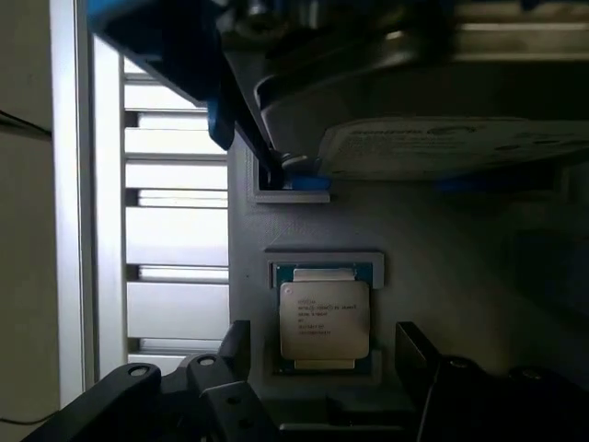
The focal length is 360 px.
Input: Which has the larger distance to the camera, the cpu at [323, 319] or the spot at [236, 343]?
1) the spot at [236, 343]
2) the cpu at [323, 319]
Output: 2) the cpu at [323, 319]
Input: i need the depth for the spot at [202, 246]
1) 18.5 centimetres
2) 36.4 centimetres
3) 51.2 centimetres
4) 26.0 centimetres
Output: 1) 18.5 centimetres
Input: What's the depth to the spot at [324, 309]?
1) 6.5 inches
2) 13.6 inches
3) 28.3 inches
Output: 1) 6.5 inches
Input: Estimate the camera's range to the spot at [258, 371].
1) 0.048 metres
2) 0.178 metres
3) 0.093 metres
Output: 2) 0.178 metres
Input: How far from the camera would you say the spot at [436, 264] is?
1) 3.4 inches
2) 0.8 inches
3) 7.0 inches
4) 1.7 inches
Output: 3) 7.0 inches
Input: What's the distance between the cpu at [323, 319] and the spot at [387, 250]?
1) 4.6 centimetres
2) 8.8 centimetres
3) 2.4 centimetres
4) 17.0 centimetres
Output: 1) 4.6 centimetres
